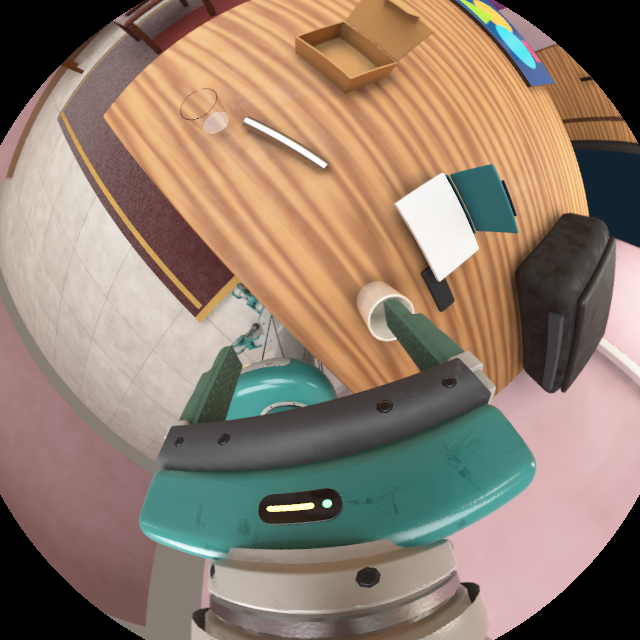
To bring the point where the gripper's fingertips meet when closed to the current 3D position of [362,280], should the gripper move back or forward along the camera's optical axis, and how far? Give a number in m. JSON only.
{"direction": "forward", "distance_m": 0.283}

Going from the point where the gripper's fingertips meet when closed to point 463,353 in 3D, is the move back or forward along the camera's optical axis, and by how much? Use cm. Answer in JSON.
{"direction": "back", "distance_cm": 7.5}

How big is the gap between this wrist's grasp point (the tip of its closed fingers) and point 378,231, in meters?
0.33

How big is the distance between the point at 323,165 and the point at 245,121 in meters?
0.17

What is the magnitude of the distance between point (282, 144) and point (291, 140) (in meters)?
0.02

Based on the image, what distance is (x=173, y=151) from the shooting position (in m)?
0.28

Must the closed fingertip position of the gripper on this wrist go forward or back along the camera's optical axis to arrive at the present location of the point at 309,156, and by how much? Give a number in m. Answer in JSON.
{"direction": "forward", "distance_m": 0.154}

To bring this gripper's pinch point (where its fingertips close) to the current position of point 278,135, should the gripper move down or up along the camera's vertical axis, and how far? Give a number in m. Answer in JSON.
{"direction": "up", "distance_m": 0.332}

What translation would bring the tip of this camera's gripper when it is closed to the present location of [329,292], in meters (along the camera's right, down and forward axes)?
(0.027, -0.067, 0.289)

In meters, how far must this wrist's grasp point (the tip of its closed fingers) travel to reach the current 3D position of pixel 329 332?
0.33

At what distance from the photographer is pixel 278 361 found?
1.875ft

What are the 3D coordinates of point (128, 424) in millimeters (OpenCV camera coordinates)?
(-2375, 1296, 1763)

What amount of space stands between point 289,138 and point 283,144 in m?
0.01

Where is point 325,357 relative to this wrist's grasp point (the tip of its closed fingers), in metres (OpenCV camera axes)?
(0.021, 0.076, 0.355)

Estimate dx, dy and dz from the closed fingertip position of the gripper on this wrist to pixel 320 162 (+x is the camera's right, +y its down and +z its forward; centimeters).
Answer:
(0.9, -28.3, 16.0)

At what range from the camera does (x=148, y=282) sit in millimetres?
1150

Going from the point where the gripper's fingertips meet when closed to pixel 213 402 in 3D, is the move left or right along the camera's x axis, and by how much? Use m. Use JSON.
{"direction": "left", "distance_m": 0.050}

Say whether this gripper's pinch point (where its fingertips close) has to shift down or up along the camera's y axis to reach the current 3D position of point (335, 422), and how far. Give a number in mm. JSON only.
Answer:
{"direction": "down", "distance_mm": 17}

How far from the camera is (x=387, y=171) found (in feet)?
1.12

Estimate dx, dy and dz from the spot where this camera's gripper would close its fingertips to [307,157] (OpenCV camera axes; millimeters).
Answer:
(-14, -293, 156)
